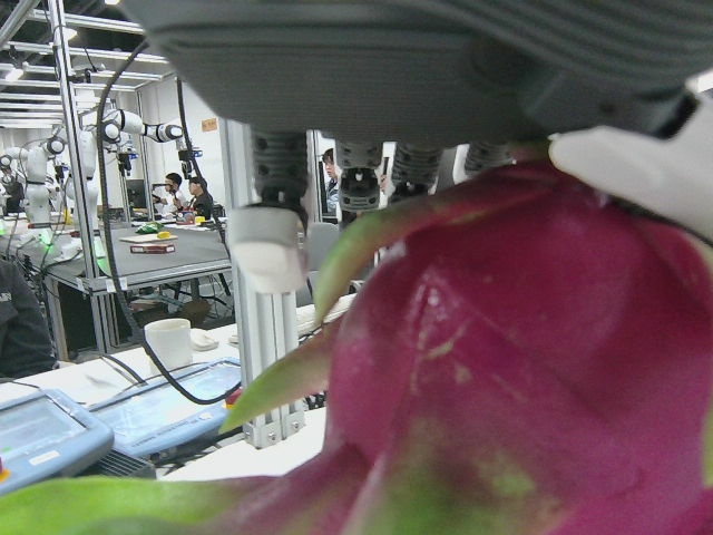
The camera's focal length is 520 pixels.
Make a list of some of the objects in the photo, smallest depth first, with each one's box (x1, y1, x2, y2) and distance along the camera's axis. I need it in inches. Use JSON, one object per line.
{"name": "white mug", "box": [144, 318, 193, 374], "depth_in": 39.1}
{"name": "white computer mouse", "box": [191, 328, 218, 351], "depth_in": 44.1}

